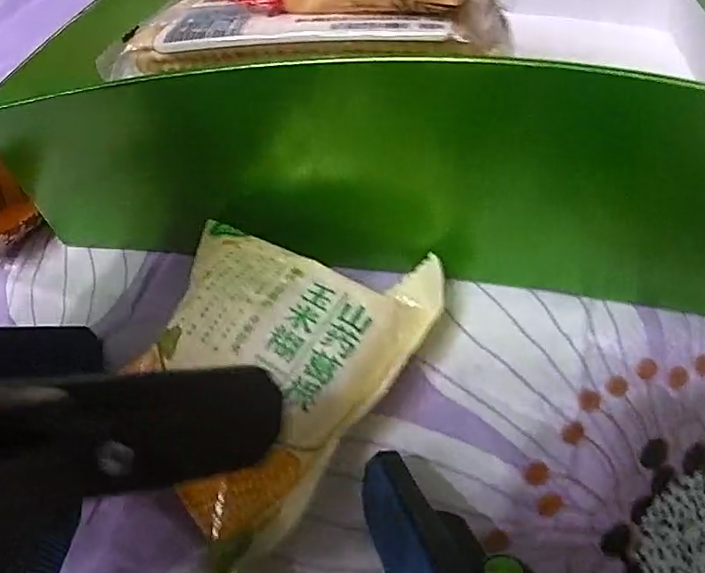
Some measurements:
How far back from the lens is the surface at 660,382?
0.127 m.
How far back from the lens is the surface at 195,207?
0.162 m.
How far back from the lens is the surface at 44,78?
0.176 m.
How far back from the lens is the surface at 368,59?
0.109 m.
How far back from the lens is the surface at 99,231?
0.185 m.
